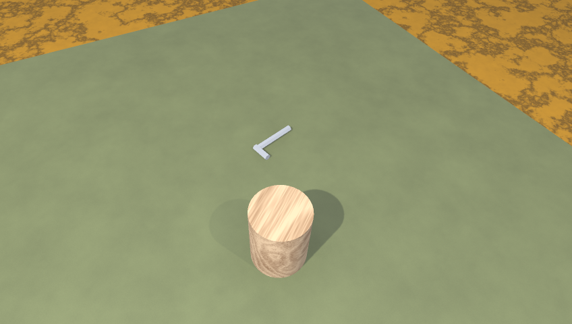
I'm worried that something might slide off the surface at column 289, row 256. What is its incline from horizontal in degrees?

90

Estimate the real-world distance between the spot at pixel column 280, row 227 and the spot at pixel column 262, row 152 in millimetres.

161

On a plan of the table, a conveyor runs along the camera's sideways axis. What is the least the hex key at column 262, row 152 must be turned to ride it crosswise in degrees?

44

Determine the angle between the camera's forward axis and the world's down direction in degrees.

40

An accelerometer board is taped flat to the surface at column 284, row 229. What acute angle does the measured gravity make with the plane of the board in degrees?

90

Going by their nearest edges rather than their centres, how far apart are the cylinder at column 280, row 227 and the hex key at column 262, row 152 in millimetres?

93

